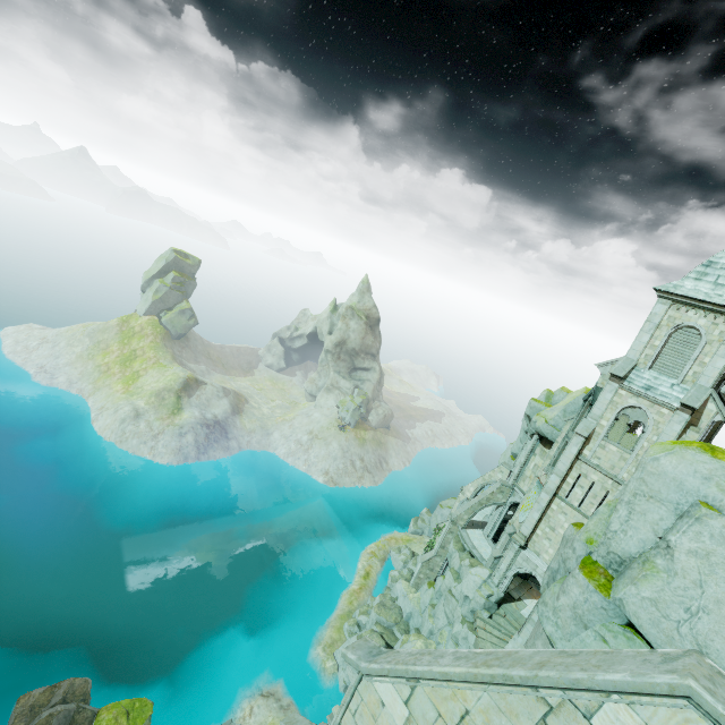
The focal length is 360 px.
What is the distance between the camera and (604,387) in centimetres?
2591

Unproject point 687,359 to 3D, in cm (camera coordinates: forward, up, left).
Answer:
(2338, 18, -2093)

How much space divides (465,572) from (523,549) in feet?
25.0

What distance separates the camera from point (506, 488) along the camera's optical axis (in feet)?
121

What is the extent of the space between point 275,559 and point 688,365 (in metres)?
50.6

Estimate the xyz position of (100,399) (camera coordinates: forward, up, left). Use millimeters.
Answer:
(61188, -6214, 44265)

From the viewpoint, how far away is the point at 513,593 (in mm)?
32344

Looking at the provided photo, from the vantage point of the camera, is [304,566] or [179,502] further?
[179,502]

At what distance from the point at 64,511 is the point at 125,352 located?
98.8ft

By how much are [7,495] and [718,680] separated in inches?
2587

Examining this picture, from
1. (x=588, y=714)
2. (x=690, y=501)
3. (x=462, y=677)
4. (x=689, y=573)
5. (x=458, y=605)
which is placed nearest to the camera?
(x=588, y=714)

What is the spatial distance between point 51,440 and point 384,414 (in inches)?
2239

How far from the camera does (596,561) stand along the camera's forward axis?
9891 millimetres

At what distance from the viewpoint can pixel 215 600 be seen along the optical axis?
44344 millimetres

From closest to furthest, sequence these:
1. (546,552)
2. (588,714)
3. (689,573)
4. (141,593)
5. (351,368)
(588,714) < (689,573) < (546,552) < (141,593) < (351,368)

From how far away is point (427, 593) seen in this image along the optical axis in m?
38.3

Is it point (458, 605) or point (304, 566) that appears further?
point (304, 566)

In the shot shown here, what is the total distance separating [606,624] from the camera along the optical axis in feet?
29.8

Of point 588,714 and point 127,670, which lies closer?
point 588,714

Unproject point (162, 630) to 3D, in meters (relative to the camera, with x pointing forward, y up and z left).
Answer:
(39.00, -28.82, 21.51)

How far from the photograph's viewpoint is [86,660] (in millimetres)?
33031

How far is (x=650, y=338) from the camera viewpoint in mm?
24719

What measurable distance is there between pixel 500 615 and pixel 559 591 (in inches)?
990
